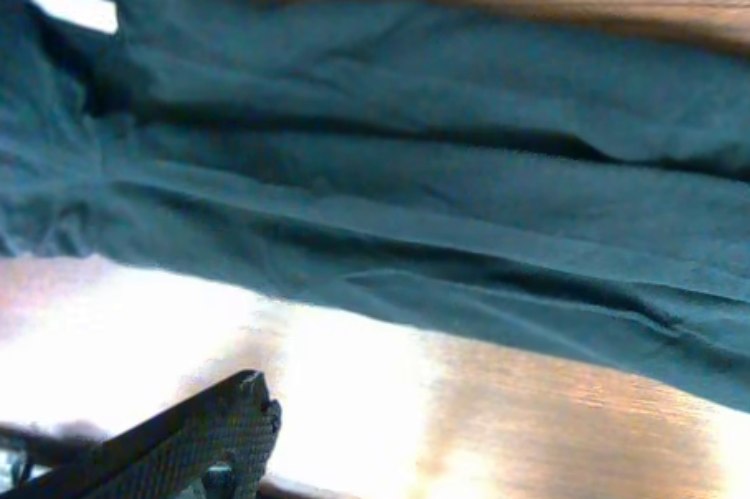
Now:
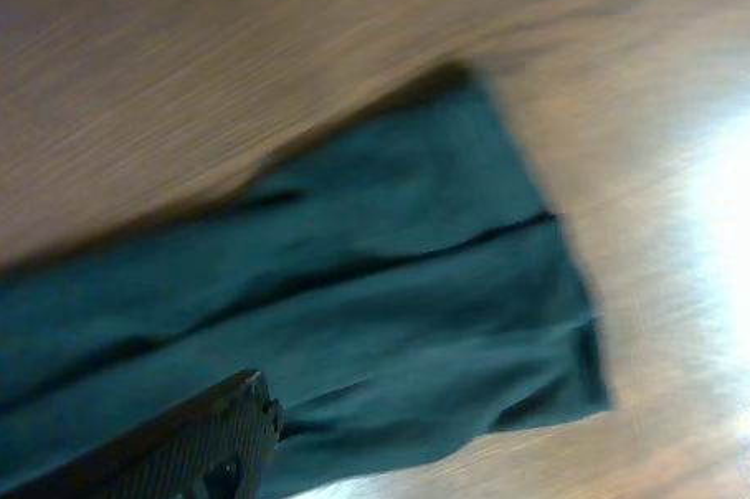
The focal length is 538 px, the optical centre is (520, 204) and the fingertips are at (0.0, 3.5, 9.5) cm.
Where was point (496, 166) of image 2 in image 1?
out of view
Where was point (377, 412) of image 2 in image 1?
[729, 337]
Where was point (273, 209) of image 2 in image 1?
out of view
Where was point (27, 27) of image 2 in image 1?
out of view
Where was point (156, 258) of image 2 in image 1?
[654, 71]
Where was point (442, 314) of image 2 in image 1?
out of view
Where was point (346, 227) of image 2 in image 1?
out of view
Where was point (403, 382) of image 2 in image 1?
out of view
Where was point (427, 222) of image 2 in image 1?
out of view
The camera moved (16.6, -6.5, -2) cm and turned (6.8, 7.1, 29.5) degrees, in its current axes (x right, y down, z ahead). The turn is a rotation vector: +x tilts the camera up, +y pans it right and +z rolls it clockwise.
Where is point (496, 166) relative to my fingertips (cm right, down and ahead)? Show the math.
Same point in image 1: out of view, so can't triangulate
Depth ≈ 23.7 cm
Right of the camera = (x - centre x) × depth / focal length = (496 - 520) × 23.7 / 538 = -1.1 cm
Down from the camera = (y - centre y) × depth / focal length = (166 - 204) × 23.7 / 538 = -1.7 cm
From the fingertips = (right, down, depth) - fingertips = (-1.1, -1.7, 23.7) - (0.0, 3.5, 9.5) = (-1.1, -5.2, 14.2) cm
Would the fingertips close on that exact spot? no
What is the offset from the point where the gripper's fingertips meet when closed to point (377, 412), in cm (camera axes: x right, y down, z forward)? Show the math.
Same point in image 1: (729, 337)
Lens distortion: small
Corrected for the turn = (729, 337) rotated by (-6.8, -7.1, -29.5) degrees = (715, 293)
Parallax in x = 715 - 377 = 338 px
Pixels from centre = 715 - 520 = 195 px
Depth = (focal length × move right - pixels from centre × move ahead) / parallax = (538 × 16.6 - 195 × (-2)) / 338 = (8930.8 - (-390)) / 338 = 9320.8 / 338 = 27.6 cm
Right of the camera = (x - centre x) × depth / focal length = (377 - 520) × 27.6 / 538 = -7.3 cm
Down from the camera = (y - centre y) × depth / focal length = (412 - 204) × 27.6 / 538 = 10.7 cm
From the fingertips = (right, down, depth) - fingertips = (-7.3, 10.7, 27.6) - (0.0, 3.5, 9.5) = (-7.3, 7.2, 18.1) cm
Would the fingertips close on that exact spot? no
